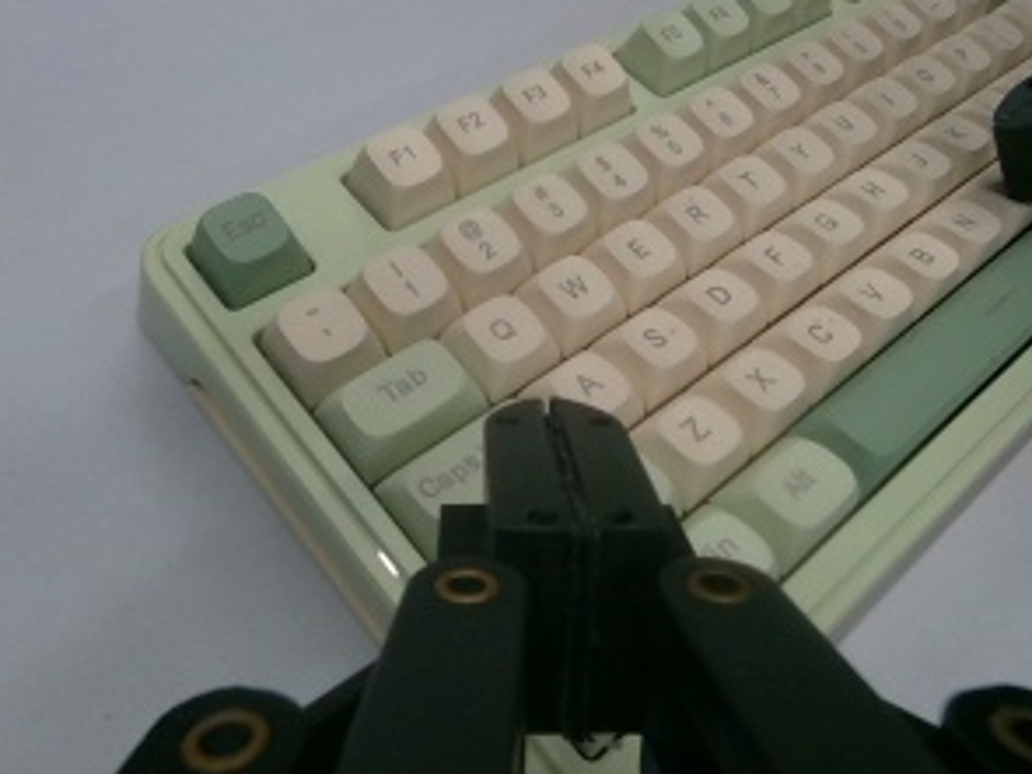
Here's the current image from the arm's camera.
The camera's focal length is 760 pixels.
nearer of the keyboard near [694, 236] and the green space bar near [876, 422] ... green space bar
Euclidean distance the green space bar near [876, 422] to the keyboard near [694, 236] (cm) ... 5
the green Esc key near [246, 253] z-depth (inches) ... 6
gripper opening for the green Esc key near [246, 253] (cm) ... 2
